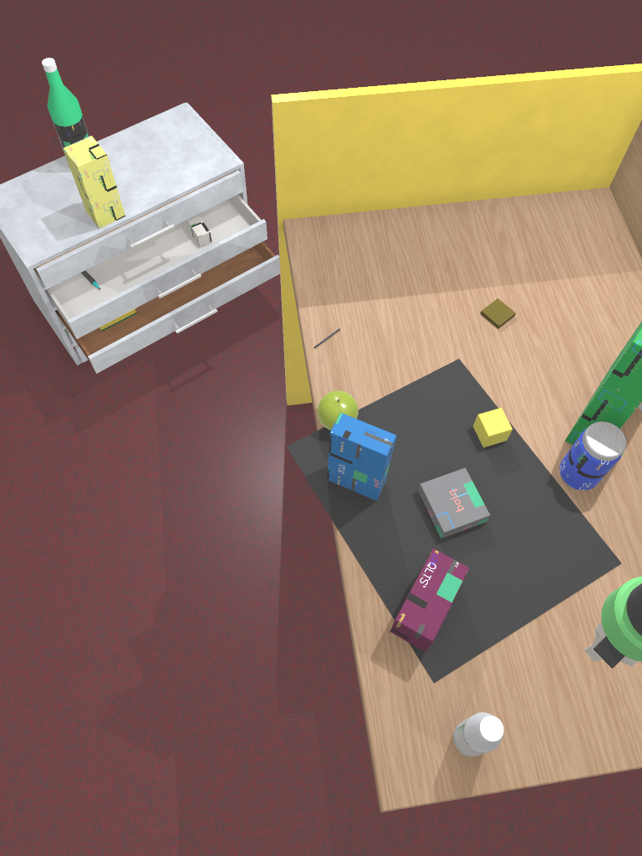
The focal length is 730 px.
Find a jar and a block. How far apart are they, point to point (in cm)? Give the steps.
Jar: pixel (593, 456), depth: about 111.0 cm
Block: pixel (492, 427), depth: about 121.1 cm
Gap in the image plane: about 13.6 cm
Depth gap = 121.1 - 111.0 = 10.1 cm
Total distance = sqrt(gap in the image plane^2 + depth gap^2) = sqrt(13.6^2 + 10.1^2) = 16.9 cm
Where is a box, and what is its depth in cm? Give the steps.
Pixel: (430, 600)
Edges: (408, 642), (452, 558)
Span in pixels = sqrt((452 - 408)^2 + (642 - 558)^2) = 95 px
Physical span: about 13.8 cm
Distance = focal length * physical span / span in pixels = 730 * 13.8 / 95 = 106.0 cm
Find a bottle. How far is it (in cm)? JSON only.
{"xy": [478, 734], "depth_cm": 92.0}
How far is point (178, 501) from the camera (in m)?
2.00
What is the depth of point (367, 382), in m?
1.30
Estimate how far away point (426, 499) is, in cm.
117.0
